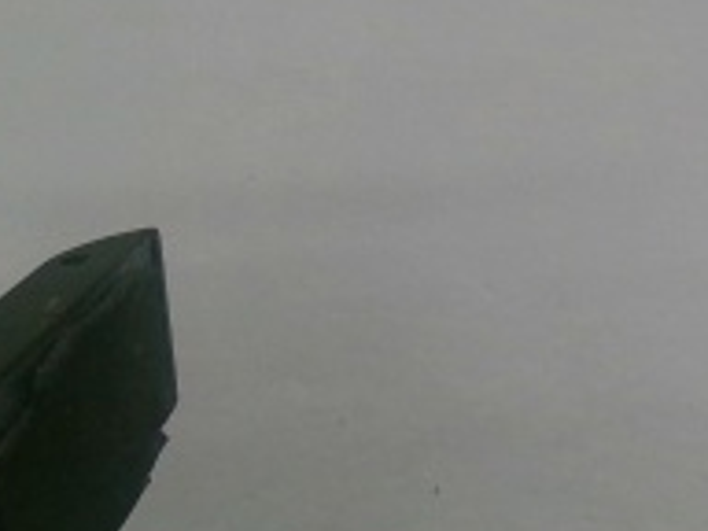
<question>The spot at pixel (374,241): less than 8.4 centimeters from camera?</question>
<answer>nope</answer>
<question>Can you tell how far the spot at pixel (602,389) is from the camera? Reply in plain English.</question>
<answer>16.1 centimeters from the camera.</answer>
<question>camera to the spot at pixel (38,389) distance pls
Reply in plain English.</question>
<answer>I'd say 6.8 centimeters.</answer>
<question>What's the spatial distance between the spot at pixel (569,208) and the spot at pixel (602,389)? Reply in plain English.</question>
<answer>Just about 4.8 centimeters.</answer>
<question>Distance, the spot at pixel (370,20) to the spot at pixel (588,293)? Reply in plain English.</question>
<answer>It comes to 10.2 centimeters.</answer>
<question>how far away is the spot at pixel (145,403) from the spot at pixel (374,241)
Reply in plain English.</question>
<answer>The distance is about 9.8 centimeters.</answer>
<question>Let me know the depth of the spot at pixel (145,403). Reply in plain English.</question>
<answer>Depth: 8.7 centimeters.</answer>
